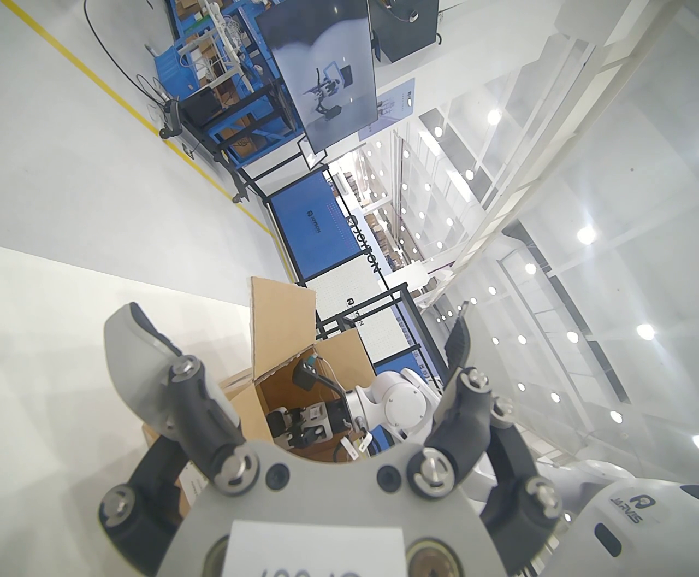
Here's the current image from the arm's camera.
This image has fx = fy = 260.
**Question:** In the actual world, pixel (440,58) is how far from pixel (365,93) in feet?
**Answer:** It's about 4.6 feet.

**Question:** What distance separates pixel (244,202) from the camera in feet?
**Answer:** Maybe 10.4 feet.

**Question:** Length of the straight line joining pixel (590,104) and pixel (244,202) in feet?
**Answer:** Somewhere around 14.7 feet.

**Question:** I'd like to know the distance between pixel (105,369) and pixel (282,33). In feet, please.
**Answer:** My estimate is 7.9 feet.

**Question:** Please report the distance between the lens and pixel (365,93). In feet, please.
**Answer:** Around 8.1 feet.

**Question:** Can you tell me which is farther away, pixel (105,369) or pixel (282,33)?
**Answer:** Pixel (282,33) is further.

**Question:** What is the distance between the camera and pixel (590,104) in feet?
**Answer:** Estimated at 9.6 feet.

